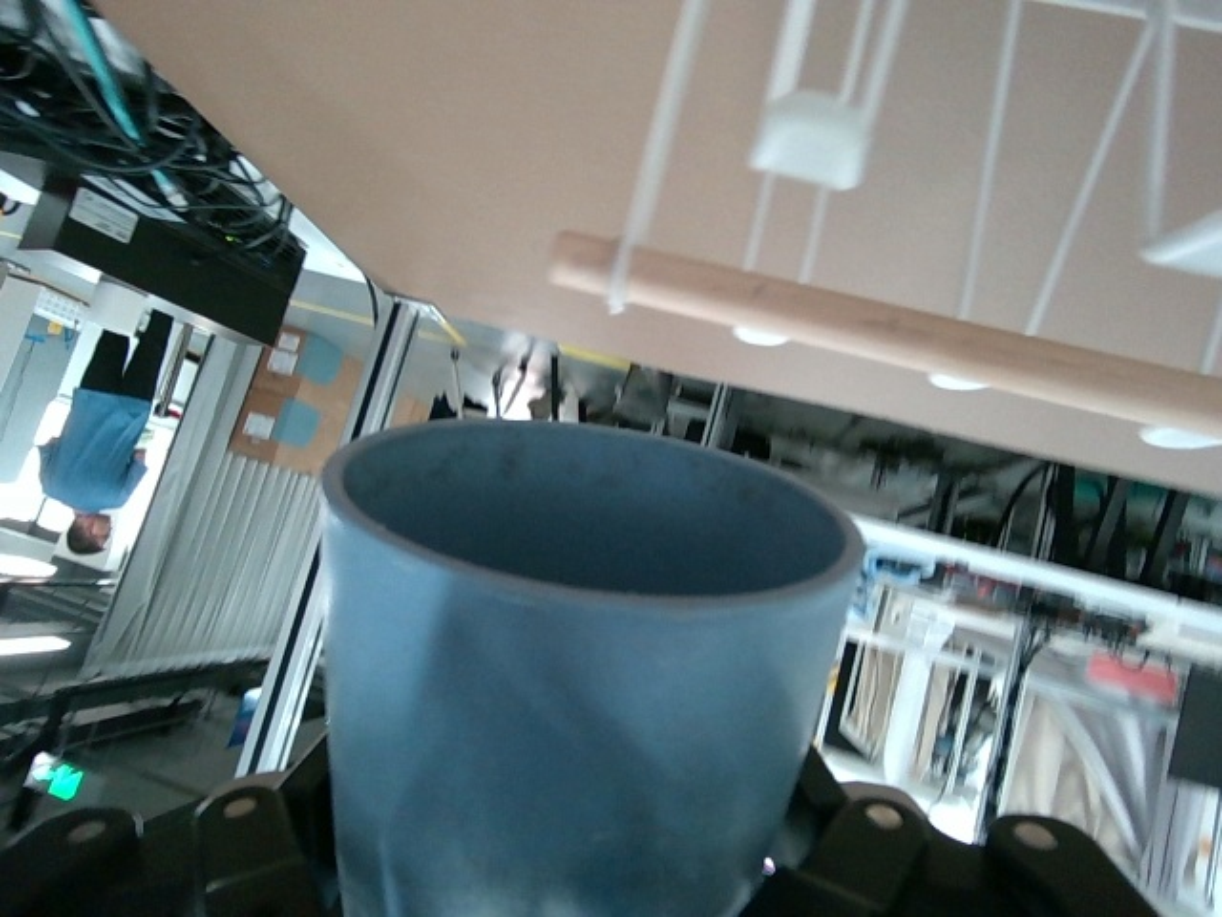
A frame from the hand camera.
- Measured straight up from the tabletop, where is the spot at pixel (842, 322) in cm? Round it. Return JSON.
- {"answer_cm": 18}
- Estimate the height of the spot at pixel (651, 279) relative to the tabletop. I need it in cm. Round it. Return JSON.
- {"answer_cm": 18}
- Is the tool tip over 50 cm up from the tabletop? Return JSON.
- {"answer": false}
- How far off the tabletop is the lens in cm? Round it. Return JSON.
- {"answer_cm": 25}
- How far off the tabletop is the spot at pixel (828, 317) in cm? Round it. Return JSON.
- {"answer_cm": 18}
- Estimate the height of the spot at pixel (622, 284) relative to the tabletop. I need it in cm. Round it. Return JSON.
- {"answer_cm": 18}
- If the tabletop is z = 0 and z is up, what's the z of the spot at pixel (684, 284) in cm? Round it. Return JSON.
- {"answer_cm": 18}
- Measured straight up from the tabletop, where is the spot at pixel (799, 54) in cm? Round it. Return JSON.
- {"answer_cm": 0}
